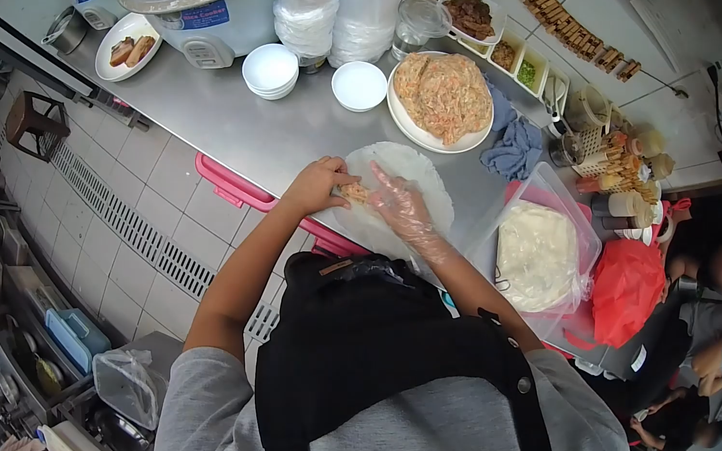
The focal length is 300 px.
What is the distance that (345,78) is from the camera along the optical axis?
51.7 centimetres

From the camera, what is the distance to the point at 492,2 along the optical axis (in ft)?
1.553

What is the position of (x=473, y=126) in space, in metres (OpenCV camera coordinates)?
(0.230, -0.196, 0.548)

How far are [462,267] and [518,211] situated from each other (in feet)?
0.822

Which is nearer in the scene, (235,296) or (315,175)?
(235,296)

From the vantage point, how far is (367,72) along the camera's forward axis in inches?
20.29

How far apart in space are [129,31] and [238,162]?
20.44 inches

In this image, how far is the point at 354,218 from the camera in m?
0.560

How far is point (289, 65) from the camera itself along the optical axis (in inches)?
19.15

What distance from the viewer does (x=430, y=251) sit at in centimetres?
45.1

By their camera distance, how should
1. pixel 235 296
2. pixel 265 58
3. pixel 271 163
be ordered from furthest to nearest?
pixel 271 163 → pixel 265 58 → pixel 235 296

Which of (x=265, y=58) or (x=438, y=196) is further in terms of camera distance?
(x=438, y=196)

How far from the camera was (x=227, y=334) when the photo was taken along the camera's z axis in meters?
0.324

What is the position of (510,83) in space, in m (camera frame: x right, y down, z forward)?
(0.363, -0.334, 0.589)

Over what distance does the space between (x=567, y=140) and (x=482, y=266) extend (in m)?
0.369

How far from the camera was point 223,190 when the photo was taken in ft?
2.571

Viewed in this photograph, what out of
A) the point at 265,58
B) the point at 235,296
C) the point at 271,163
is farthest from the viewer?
the point at 271,163

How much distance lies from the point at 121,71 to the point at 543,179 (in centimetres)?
106.5

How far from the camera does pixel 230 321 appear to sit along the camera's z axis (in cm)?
33.3

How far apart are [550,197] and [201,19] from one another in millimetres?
806

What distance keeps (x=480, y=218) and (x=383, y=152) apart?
0.253 m

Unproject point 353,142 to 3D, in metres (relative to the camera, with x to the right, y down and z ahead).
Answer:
(-0.016, -0.170, 0.597)
